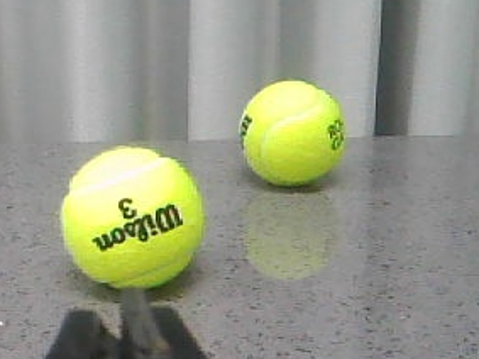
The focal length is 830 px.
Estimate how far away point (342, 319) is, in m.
0.368
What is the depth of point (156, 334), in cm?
10.4
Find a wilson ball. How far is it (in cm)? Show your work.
Position in the image: (131, 217)
Endpoints: (61, 217), (205, 217)
Apparent span = 205 - 61 = 144 px
Physical span ~ 6.8 cm
Distance from the camera = focal length * physical span / apparent span = 830 * 6.8 / 144 = 39.2 cm
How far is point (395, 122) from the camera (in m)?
0.683
